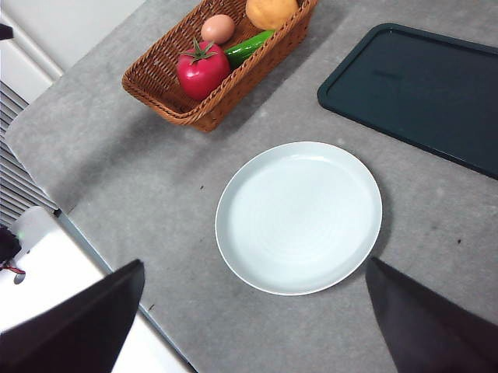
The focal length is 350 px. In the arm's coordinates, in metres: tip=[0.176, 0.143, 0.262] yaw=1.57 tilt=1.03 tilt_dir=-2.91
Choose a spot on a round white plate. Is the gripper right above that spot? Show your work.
Round white plate: at (299, 217)
Going straight down, the gripper lands at: (350, 370)
Offset right in the picture ≈ -0.032 m
Offset up in the picture ≈ 0.153 m
Picture right, in the arm's axes = (cos(yaw), sin(yaw)) = (cos(1.57), sin(1.57)) = (0.001, 1.000)
Picture up, in the arm's axes = (-sin(yaw), cos(yaw)) = (-1.000, 0.001)
Move = offset right * picture right + offset up * picture up = -0.032 * (0.001, 1.000) + 0.153 * (-1.000, 0.001) = (-0.153, -0.032) m
New position = tip + move = (0.176, 0.143) + (-0.153, -0.032) = (0.023, 0.111) m
Distance to move = sqrt((-0.153)^2 + (-0.032)^2) = 0.156 m
Lined up (within 0.02 m)? 0.156 >= 0.02, so no
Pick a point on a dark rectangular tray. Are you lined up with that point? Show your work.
Dark rectangular tray: at (420, 93)
Going straight down, the gripper lands at: (350, 370)
Offset right in the picture ≈ 0.129 m
Offset up in the picture ≈ 0.292 m
Picture right, in the arm's axes = (cos(yaw), sin(yaw)) = (cos(1.57), sin(1.57)) = (0.001, 1.000)
Picture up, in the arm's axes = (-sin(yaw), cos(yaw)) = (-1.000, 0.001)
Move = offset right * picture right + offset up * picture up = 0.129 * (0.001, 1.000) + 0.292 * (-1.000, 0.001) = (-0.292, 0.129) m
New position = tip + move = (0.176, 0.143) + (-0.292, 0.129) = (-0.116, 0.272) m
Distance to move = sqrt((-0.292)^2 + 0.129^2) = 0.319 m
Lined up (within 0.02 m)? 0.319 >= 0.02, so no
